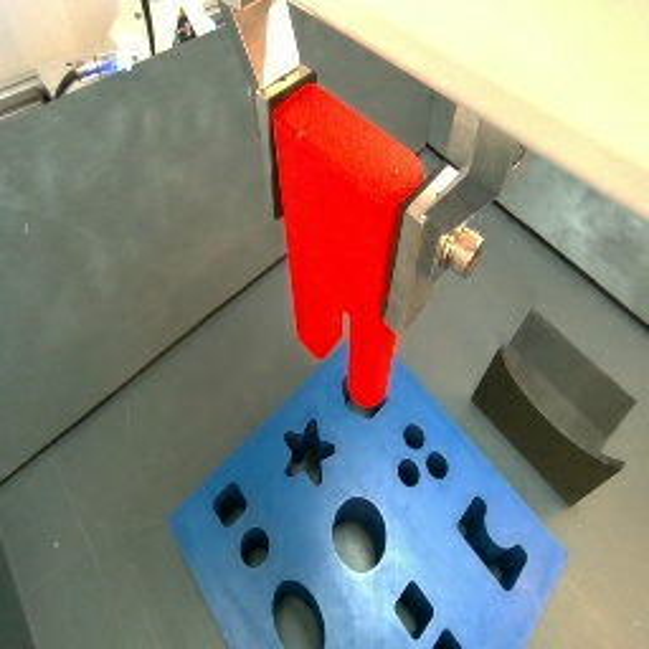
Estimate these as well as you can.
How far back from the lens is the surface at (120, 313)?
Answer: 40.6 cm
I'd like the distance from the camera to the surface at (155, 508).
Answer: 36.5 cm
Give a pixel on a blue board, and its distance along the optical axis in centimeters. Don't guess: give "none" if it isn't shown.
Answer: (285, 503), 32.5 cm
